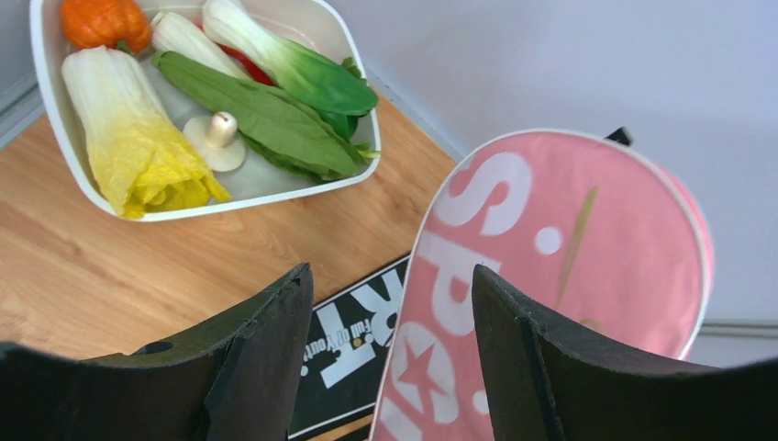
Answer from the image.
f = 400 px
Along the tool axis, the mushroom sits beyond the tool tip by 29.2 centimetres.
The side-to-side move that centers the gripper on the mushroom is 21.7 centimetres to the left.
